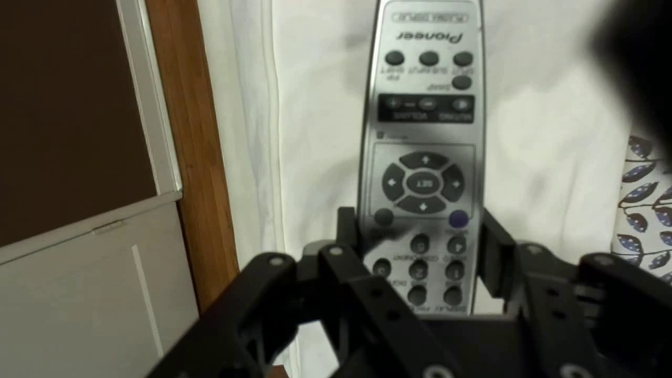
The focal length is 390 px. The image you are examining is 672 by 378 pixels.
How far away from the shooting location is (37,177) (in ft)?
4.06

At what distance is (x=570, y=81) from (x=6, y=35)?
4.742 feet

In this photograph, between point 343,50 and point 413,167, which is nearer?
point 413,167

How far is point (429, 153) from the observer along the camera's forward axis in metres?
0.15

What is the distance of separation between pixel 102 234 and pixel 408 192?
1615 millimetres

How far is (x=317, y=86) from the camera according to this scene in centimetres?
23.8

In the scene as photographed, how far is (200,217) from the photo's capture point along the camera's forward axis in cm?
173.8

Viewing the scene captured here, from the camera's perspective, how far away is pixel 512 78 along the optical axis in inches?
8.58

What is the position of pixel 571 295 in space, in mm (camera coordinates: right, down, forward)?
(58, 26, 95)

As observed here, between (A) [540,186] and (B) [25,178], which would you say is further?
(B) [25,178]

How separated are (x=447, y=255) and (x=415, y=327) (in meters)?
0.07

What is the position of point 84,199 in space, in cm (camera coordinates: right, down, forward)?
(-91.2, 3.3, 138.1)

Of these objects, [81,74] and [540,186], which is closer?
[540,186]

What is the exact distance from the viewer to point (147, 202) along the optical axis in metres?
1.61

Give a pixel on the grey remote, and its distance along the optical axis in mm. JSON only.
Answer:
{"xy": [424, 158], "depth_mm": 147}

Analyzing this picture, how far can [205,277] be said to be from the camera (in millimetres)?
1859

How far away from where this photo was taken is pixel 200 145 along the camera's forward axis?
158.6 cm

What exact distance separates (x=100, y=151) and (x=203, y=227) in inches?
20.80
